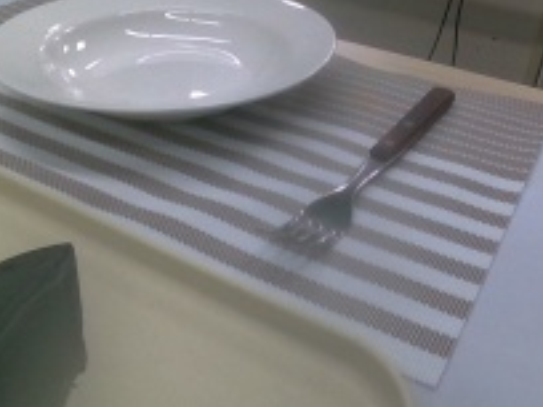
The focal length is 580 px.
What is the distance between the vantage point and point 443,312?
0.729 feet

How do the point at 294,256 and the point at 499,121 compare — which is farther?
the point at 499,121

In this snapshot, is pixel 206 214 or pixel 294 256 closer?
pixel 294 256

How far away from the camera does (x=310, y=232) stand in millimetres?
261

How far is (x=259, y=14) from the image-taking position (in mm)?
416

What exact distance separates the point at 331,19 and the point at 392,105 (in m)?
1.263

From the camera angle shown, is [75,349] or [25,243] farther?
[25,243]

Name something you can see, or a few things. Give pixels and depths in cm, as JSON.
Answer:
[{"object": "plate", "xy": [158, 43], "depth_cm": 42.0}, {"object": "fork", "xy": [368, 171], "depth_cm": 30.2}]

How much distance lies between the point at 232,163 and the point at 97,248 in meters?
0.092

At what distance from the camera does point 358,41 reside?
5.065ft

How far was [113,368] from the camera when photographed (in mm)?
194

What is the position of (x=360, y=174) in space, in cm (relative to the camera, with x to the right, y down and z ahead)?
(4.6, -1.5, 29.9)

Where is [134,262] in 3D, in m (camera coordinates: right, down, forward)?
(-0.055, 0.024, 0.235)

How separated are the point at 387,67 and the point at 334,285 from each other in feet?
0.945

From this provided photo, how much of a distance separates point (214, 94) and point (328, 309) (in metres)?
0.183

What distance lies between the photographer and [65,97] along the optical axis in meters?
0.306

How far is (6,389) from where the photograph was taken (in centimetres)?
6.8

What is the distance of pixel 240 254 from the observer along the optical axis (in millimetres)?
249
